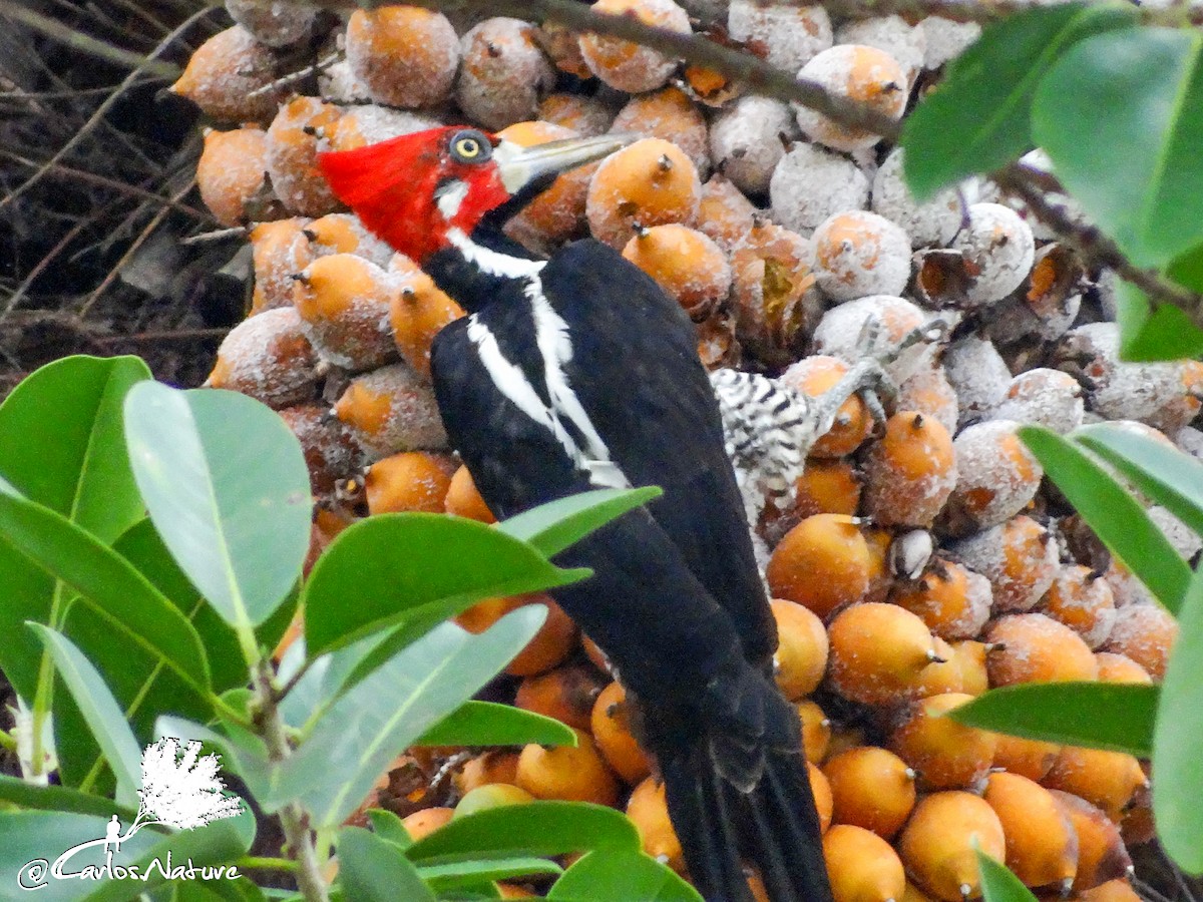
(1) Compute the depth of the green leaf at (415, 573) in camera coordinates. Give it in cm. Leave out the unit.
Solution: 66.0
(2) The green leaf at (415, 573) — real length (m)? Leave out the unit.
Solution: 0.097
